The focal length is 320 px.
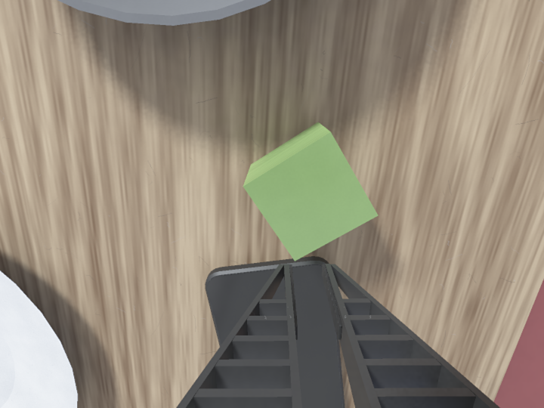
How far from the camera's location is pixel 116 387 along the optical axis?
0.754ft

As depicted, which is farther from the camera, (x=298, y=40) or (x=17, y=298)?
(x=17, y=298)

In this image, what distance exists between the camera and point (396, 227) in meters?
0.184

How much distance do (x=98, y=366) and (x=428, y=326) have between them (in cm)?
22.6

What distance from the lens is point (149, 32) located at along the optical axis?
152mm

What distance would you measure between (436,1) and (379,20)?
0.085ft

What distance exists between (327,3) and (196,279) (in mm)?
165

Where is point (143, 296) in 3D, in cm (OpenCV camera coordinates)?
(-8.1, 5.9, 20.3)

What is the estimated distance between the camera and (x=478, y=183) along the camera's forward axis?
175 millimetres

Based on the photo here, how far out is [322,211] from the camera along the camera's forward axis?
5.39 inches

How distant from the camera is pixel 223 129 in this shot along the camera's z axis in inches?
6.58

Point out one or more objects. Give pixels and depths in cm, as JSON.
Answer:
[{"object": "cube", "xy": [308, 192], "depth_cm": 13.4}, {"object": "phone", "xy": [312, 319], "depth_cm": 19.7}]

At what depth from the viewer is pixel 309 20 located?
14.9 centimetres

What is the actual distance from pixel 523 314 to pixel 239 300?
0.180 meters

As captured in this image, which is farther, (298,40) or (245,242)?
(245,242)

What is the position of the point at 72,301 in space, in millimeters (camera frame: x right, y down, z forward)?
(-128, 63, 205)

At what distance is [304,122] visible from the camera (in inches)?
6.51

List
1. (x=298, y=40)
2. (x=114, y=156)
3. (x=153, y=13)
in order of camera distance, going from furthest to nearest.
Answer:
(x=114, y=156)
(x=298, y=40)
(x=153, y=13)
